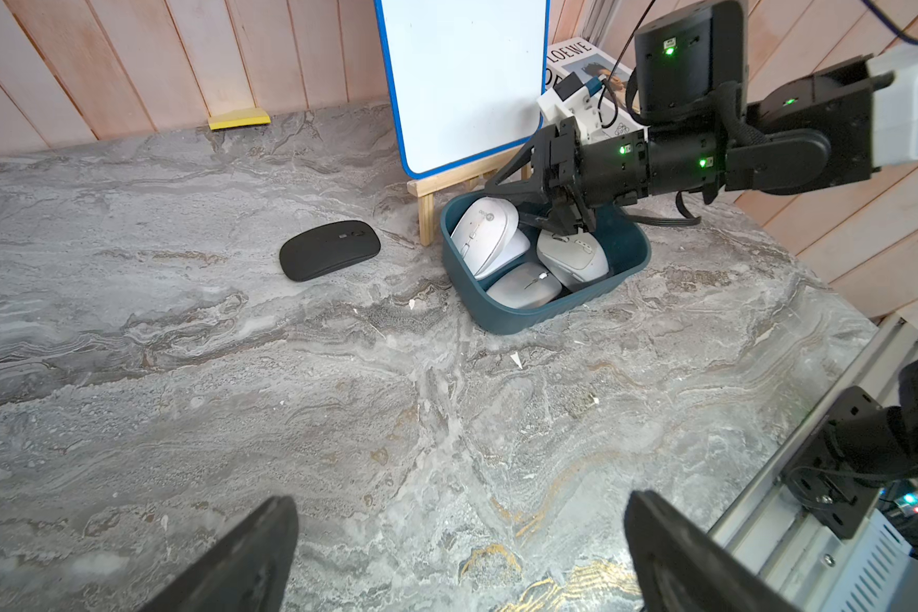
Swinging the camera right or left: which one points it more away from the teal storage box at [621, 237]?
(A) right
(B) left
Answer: B
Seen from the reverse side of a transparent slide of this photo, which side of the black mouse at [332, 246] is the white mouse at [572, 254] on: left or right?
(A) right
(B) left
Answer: B
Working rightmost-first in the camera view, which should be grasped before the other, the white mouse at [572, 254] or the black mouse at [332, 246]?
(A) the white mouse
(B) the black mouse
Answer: A
